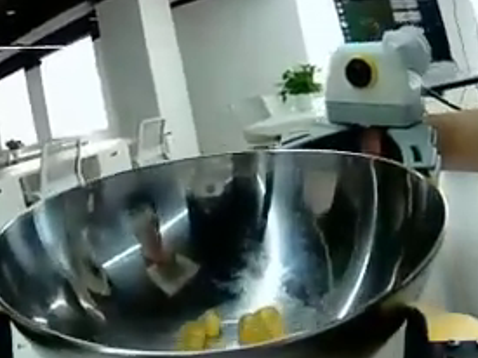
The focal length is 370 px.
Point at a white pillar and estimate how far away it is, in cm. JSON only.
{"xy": [138, 46], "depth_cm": 411.3}
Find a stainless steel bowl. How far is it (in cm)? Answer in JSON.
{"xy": [327, 237], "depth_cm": 18.3}
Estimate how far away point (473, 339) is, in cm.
6.7
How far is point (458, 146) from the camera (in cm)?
29.0
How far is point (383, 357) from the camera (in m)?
0.21
